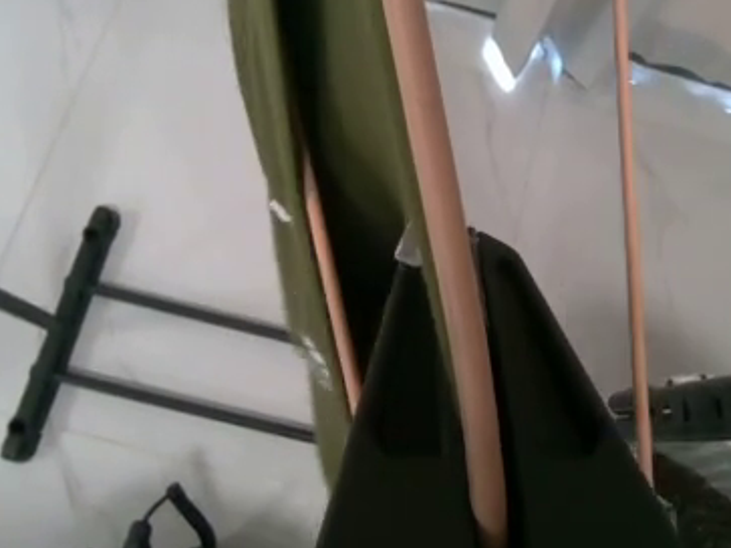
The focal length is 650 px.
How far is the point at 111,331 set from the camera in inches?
41.46

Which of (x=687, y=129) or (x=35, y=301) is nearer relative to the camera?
(x=35, y=301)

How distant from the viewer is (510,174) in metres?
1.166

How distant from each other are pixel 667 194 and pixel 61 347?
1064mm

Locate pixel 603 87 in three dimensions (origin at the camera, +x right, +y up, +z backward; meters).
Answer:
(0.454, 0.356, -1.219)

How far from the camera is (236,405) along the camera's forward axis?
3.394 ft

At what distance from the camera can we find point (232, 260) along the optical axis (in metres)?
1.095

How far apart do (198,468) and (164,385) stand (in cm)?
13.8

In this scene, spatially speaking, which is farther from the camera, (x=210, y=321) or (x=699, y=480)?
(x=210, y=321)

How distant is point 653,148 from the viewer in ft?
3.922

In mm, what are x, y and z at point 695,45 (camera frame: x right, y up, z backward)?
(608, 421, -1161)

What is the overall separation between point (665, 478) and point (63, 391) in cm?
90.6

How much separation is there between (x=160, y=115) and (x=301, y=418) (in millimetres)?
573

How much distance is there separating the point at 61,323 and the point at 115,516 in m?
0.301

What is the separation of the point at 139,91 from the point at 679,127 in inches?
39.14

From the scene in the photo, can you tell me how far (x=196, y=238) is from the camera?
1100 millimetres

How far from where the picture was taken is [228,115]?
1158mm

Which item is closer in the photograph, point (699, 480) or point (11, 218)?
point (699, 480)

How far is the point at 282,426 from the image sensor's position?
3.370 ft

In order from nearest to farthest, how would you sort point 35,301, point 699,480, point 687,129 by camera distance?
1. point 699,480
2. point 35,301
3. point 687,129

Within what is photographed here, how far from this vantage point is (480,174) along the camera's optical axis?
1162 millimetres

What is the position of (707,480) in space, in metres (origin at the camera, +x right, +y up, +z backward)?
(0.477, -0.288, -0.881)

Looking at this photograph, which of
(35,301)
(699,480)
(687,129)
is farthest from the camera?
(687,129)
